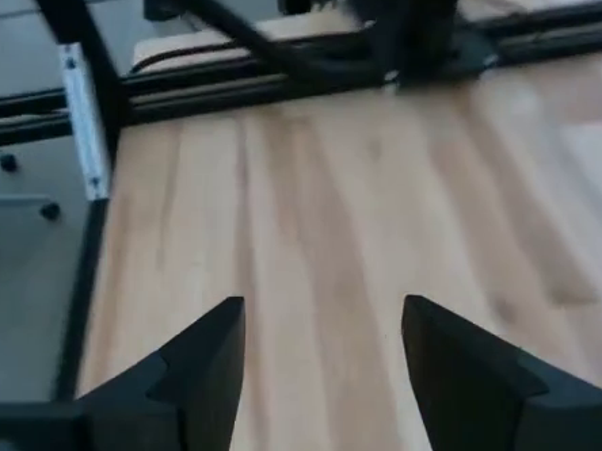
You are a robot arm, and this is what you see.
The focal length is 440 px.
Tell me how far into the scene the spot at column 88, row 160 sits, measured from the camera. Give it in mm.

About 432 mm.

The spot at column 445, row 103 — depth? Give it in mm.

About 489 mm.

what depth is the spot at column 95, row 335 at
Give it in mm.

About 344 mm.

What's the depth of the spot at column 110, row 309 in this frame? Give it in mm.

About 358 mm.

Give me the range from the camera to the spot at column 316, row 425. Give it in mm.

About 297 mm.

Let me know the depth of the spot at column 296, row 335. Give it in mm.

About 337 mm.

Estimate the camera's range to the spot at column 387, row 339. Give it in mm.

About 332 mm.

